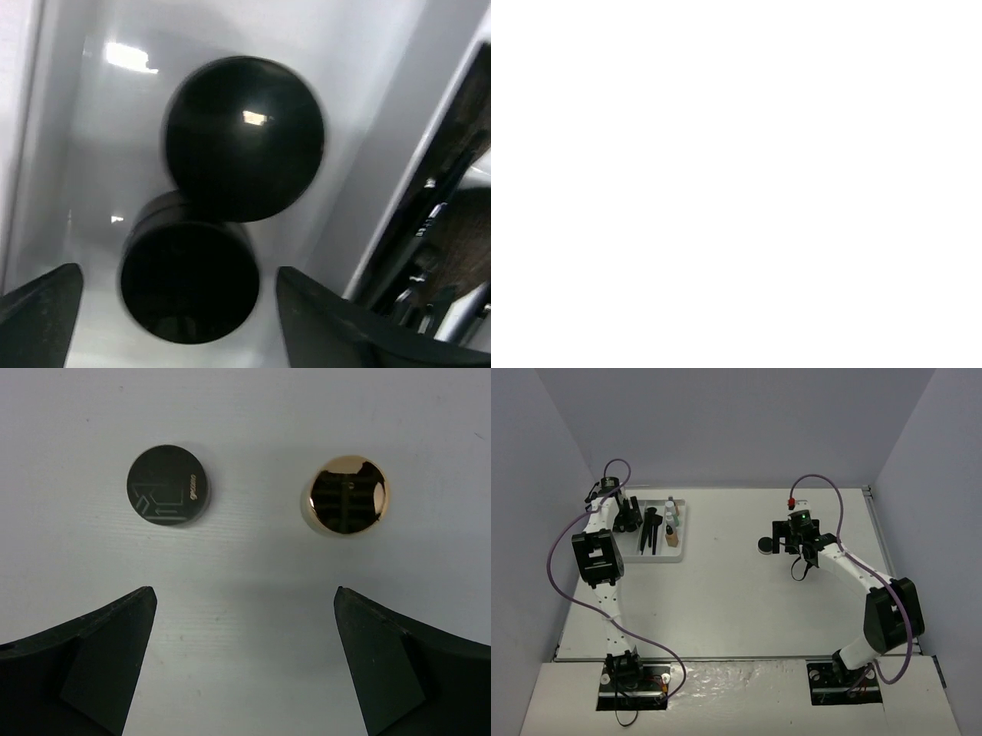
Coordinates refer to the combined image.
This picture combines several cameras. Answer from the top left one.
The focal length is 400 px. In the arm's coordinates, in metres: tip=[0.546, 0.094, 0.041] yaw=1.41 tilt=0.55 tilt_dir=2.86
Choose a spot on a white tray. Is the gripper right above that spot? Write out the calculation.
White tray: at (65, 130)
Where the gripper would land: (178, 273)
Gap right in the picture ~ -0.038 m
Gap up in the picture ~ 0.053 m
Picture right, in the arm's axes = (cos(yaw), sin(yaw)) = (cos(1.41), sin(1.41)) = (0.160, 0.987)
Picture up, in the arm's axes = (-sin(yaw), cos(yaw)) = (-0.987, 0.160)
Move = gap right * picture right + gap up * picture up = -0.038 * (0.160, 0.987) + 0.053 * (-0.987, 0.160) = (-0.058, -0.029) m
New position = tip + move = (0.546, 0.094) + (-0.058, -0.029) = (0.488, 0.065) m
Distance to move = sqrt((-0.058)**2 + (-0.029)**2) = 0.065 m
Lined up (within 0.02 m)? 0.065 >= 0.02, so no
